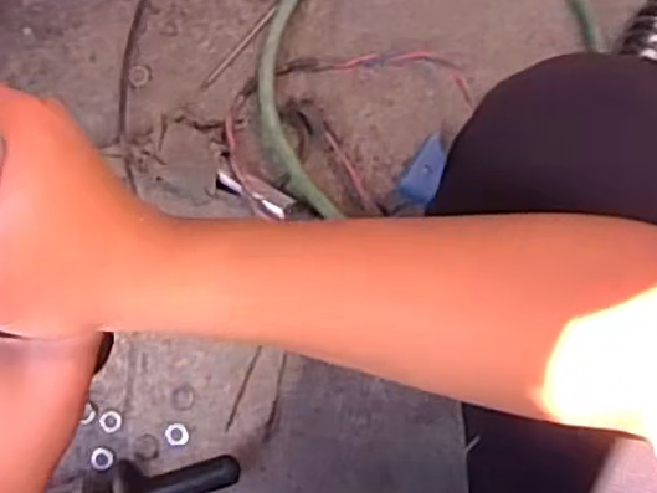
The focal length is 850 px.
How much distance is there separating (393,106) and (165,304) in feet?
1.777

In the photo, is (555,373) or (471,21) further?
(471,21)

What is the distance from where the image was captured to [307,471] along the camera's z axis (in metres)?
0.800

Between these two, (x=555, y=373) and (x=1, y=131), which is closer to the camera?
(x=1, y=131)

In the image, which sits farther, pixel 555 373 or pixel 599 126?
pixel 599 126

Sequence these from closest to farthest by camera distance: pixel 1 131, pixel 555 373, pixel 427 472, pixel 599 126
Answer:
pixel 1 131 → pixel 555 373 → pixel 599 126 → pixel 427 472

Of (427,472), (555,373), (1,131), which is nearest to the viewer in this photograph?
(1,131)

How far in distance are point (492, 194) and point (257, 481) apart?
1.435 ft

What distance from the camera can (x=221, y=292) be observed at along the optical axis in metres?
0.340

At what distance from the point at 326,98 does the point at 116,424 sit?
374 mm

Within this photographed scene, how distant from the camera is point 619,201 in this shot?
18.12 inches

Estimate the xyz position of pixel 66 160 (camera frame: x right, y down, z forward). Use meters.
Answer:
(-0.098, -0.032, 0.310)

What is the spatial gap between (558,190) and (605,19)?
43.5 centimetres

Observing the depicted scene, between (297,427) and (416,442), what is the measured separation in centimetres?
11.3

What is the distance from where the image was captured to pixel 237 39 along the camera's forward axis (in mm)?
834

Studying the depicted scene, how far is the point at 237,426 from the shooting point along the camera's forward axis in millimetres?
799

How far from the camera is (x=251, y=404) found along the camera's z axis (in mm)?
801

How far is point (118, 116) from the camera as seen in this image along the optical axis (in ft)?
2.681

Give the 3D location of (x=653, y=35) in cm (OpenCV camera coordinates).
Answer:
(29.2, -19.1, 80.0)

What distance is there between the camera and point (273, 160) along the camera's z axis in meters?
0.817

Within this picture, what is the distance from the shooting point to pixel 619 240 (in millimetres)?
348

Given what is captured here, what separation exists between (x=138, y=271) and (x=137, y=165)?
0.477 metres

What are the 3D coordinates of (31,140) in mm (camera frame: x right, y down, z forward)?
(-110, -39, 304)
